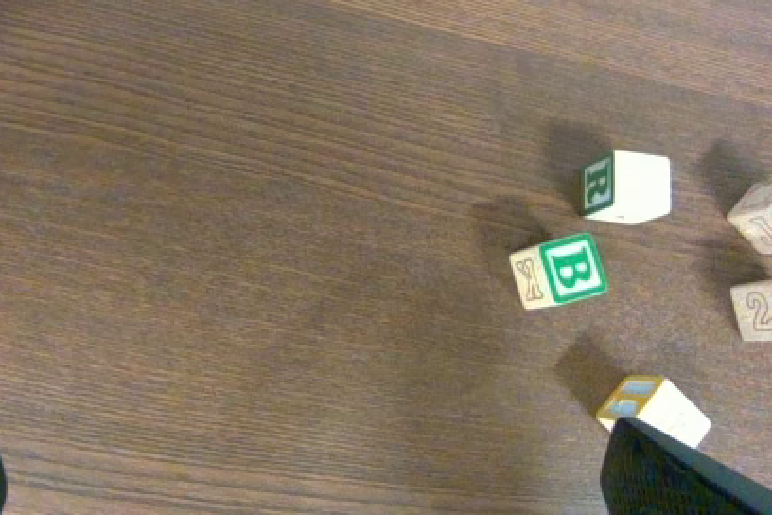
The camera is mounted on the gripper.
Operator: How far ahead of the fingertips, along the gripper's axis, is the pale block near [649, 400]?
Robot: The pale block near [649, 400]: 6.1 in.
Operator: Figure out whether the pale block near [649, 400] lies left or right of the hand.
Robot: That's right.
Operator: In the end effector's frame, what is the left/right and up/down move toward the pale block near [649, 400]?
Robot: The gripper should go 6.4 in to the right and 4.8 in down.
